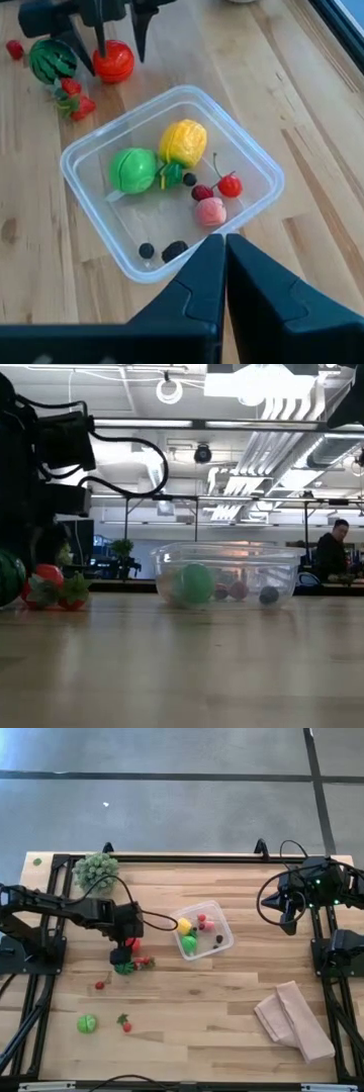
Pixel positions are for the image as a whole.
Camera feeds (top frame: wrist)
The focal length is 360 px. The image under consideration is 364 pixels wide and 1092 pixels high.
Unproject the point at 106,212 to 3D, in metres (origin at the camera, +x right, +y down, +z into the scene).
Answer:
(-0.082, 0.034, 0.401)

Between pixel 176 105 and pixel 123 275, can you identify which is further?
pixel 176 105

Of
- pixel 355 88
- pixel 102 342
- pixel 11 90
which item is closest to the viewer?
pixel 102 342

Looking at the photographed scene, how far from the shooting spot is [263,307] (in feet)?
0.22

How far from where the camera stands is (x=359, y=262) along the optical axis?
0.35 m

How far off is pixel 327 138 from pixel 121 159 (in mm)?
242

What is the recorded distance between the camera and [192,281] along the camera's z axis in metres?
0.07

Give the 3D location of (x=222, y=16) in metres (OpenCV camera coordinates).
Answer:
(0.062, -0.249, 0.551)

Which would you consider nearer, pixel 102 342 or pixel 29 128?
pixel 102 342

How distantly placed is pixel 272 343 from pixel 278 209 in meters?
0.34

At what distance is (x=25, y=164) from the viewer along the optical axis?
43.9 cm

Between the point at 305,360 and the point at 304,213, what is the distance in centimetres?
35.4

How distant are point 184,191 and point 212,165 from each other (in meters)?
0.05

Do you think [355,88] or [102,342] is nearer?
[102,342]

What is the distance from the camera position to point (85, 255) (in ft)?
1.24

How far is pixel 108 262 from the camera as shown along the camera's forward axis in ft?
1.22

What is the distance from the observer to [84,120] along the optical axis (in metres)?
0.47

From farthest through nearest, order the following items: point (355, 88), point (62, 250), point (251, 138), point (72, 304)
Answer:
point (355, 88) > point (251, 138) > point (62, 250) > point (72, 304)

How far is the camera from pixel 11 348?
37 mm

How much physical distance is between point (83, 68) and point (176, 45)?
135mm

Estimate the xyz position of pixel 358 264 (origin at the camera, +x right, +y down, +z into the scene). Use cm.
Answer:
(17.5, 8.2, 35.4)

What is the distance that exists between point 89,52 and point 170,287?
1.543 ft

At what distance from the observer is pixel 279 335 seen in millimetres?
59
